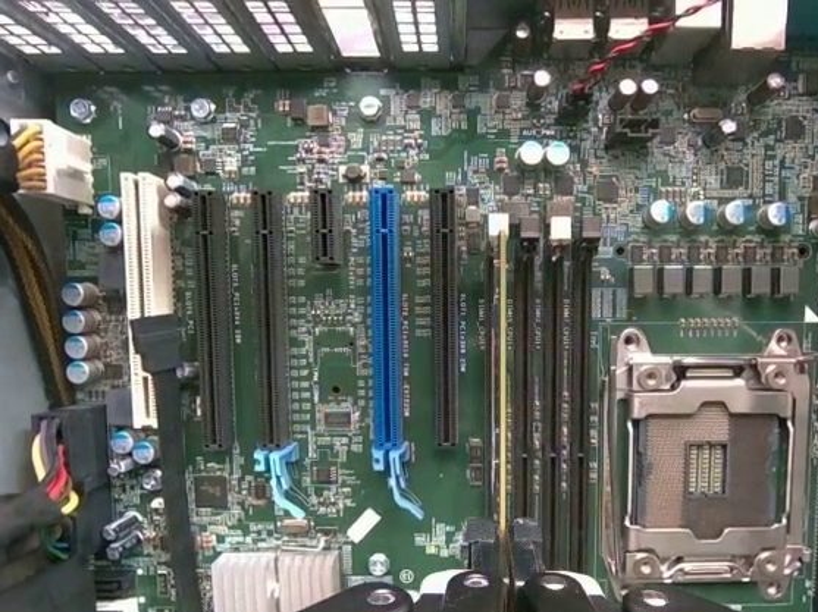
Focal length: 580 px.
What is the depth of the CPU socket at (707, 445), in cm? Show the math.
Actual size: about 8.3 cm
Edges: (706, 581), (708, 356)
Apparent size = sqrt((708 - 706)^2 + (581 - 356)^2) = 225 px
Distance from the camera = focal length * actual size / apparent size = 580 * 8.3 / 225 = 21.4 cm
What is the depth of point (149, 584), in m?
0.216
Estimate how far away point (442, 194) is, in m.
0.197
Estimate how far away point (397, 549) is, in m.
0.215
